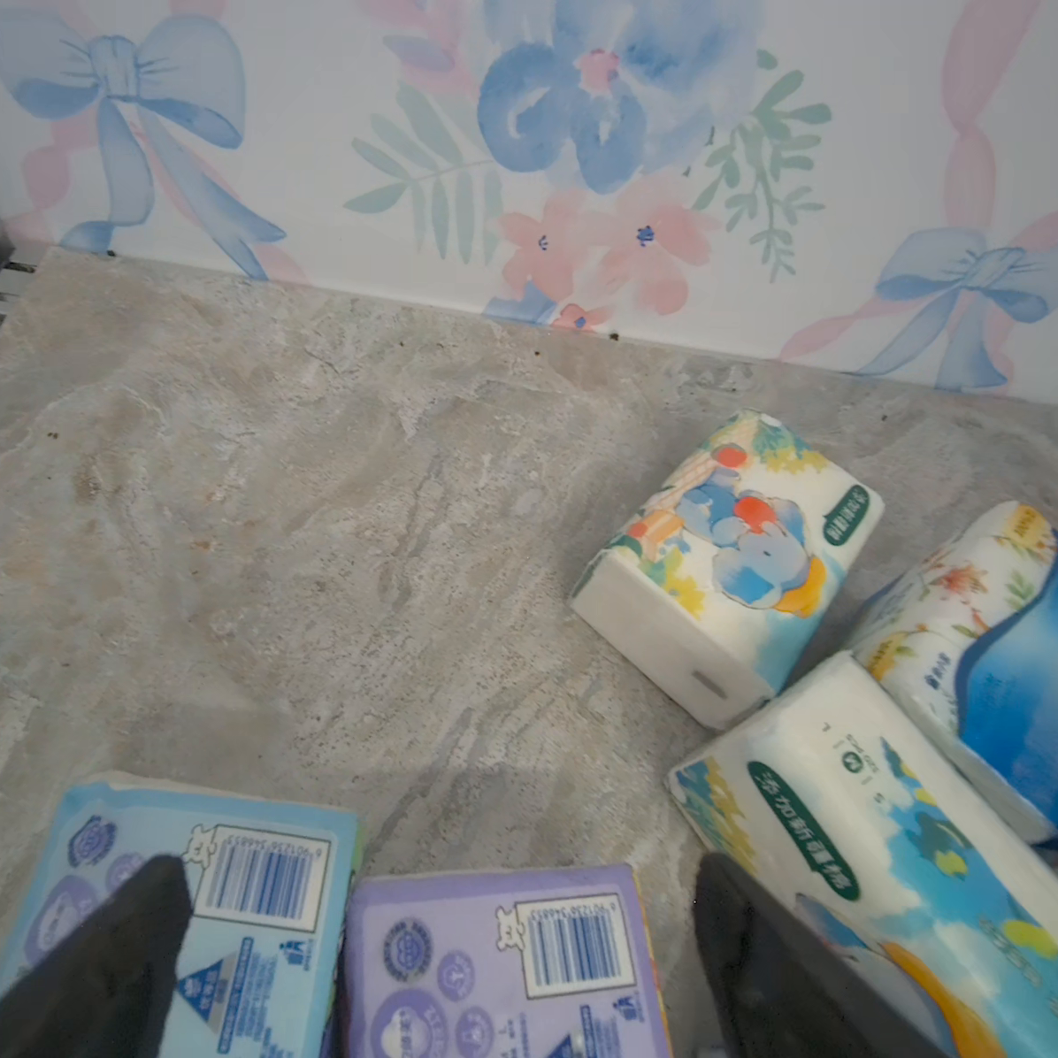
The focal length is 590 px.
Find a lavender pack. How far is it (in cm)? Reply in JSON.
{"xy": [498, 964], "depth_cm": 18.2}
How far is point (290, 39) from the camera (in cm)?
32.4
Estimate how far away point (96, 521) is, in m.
0.301
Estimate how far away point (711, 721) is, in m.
0.278
